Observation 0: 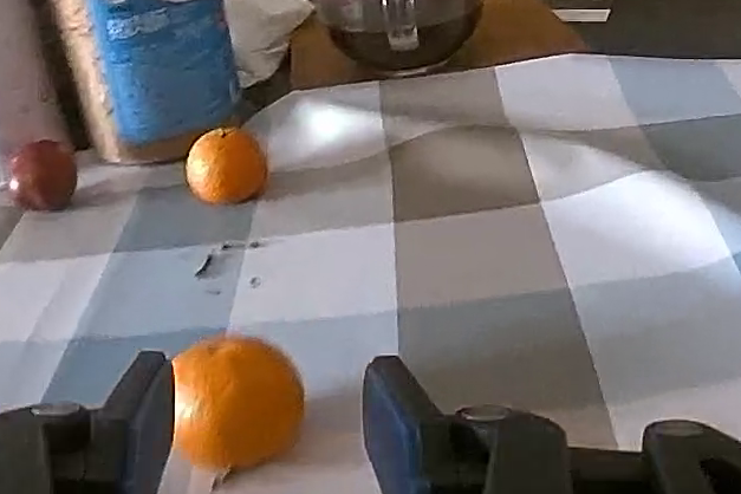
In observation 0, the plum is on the left.
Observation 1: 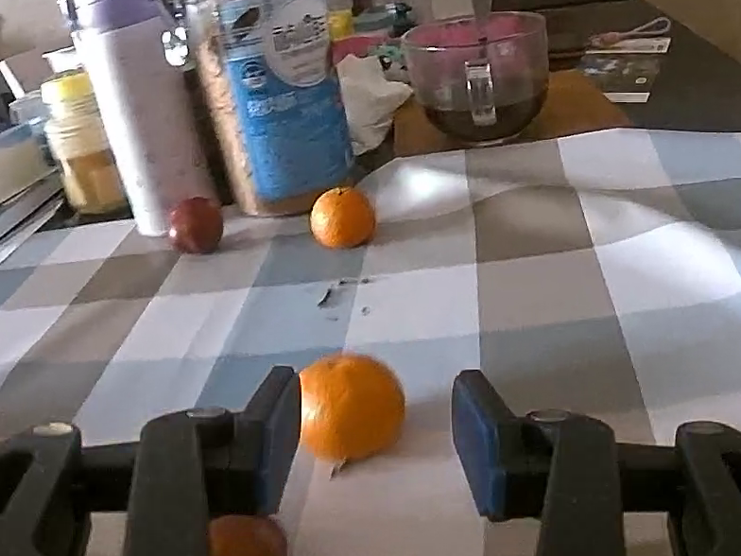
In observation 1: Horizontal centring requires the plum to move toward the right.
